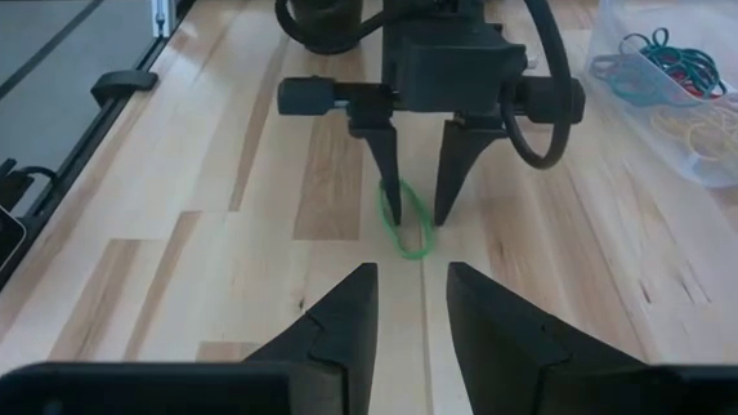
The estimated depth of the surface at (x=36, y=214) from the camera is 311mm.
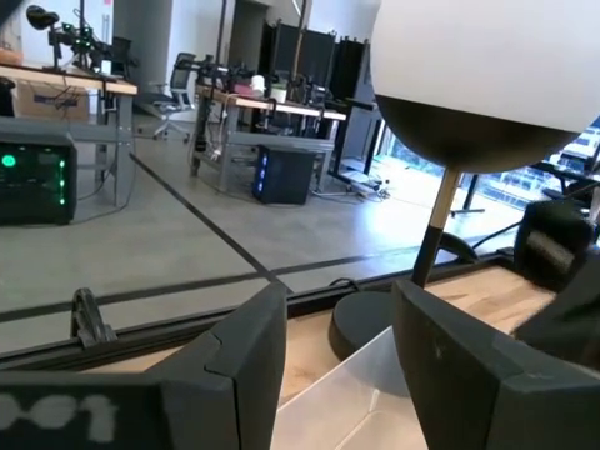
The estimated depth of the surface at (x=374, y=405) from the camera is 350mm.
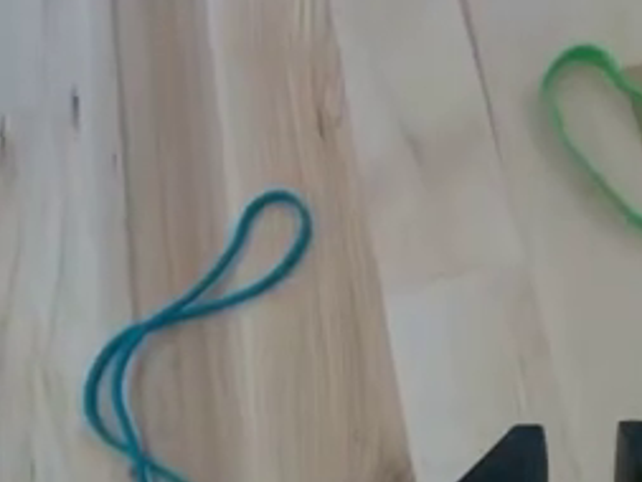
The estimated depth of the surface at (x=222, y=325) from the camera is 257mm.
